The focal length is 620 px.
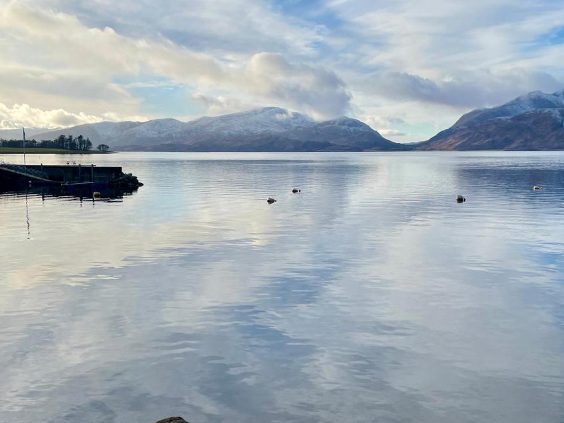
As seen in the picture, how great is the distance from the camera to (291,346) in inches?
798

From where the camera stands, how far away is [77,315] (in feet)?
78.1

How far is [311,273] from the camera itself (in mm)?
32119

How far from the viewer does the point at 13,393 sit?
1661 cm

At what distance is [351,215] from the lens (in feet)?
199

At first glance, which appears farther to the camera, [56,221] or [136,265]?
[56,221]

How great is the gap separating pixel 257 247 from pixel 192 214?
2293 cm

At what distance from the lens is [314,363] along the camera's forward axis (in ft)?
61.5

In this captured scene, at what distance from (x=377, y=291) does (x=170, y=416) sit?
14.9 m

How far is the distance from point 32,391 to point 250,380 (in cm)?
613

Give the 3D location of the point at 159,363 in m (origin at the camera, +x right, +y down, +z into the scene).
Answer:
(-3.84, 4.77, 18.83)

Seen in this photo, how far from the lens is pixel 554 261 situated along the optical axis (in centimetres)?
3480

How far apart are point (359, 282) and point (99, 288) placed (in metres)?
12.5

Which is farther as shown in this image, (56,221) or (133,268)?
(56,221)

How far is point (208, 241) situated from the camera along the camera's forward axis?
141ft

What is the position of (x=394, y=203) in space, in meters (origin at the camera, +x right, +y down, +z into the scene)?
(13.20, -0.84, 73.06)

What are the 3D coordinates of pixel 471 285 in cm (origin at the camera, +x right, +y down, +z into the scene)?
(893, 353, 2907)

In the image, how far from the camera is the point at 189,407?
16.0m

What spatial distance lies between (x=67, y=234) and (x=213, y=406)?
3599 cm

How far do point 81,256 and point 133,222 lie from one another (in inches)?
759
